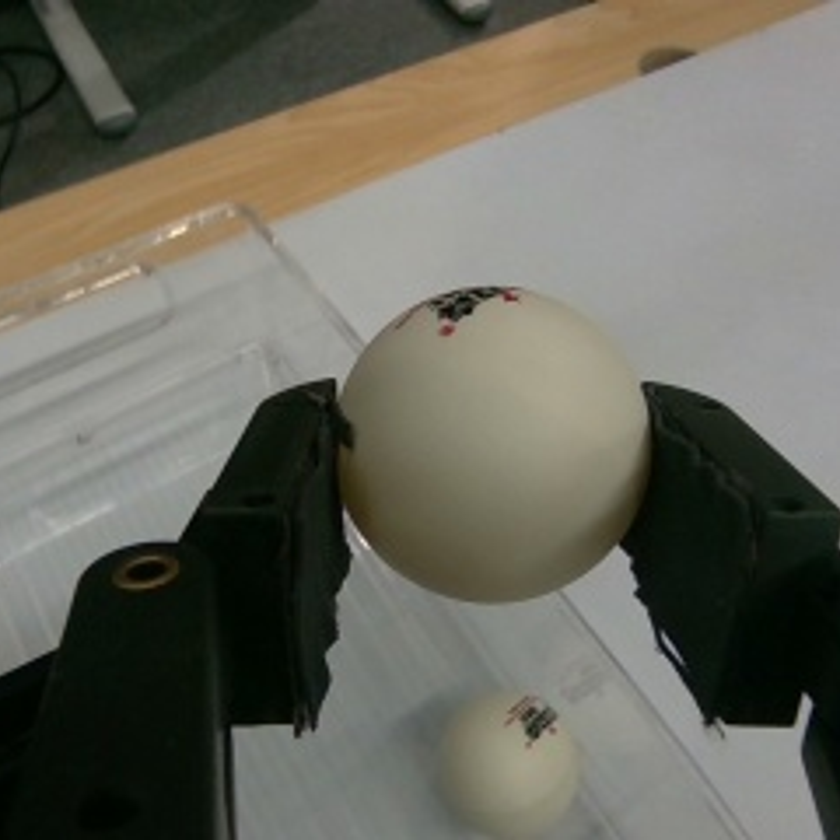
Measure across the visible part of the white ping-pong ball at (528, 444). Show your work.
Physical span ≈ 3.6 cm
Edge pixels: (351, 444), (645, 444)
Apparent span = 645 - 351 = 294 px
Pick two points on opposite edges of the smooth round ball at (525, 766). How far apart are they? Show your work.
Physical span ≈ 3.8 cm
Edge pixels: (442, 766), (579, 766)
Apparent span = 579 - 442 = 137 px
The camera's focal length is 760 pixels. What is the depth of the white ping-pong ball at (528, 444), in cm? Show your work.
Depth = focal length × physical span / apparent span = 760 × 3.6 / 294 = 9.3 cm
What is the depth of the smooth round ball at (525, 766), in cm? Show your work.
Depth = focal length × physical span / apparent span = 760 × 3.8 / 137 = 21.1 cm
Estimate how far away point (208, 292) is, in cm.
33.9
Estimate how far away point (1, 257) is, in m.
0.37
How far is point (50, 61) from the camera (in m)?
1.42
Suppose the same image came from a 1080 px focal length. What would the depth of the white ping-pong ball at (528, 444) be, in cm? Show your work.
Depth = focal length × physical span / apparent span = 1080 × 3.6 / 294 = 13.2 cm
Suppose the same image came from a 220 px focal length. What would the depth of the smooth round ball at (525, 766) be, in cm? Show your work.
Depth = focal length × physical span / apparent span = 220 × 3.8 / 137 = 6.1 cm
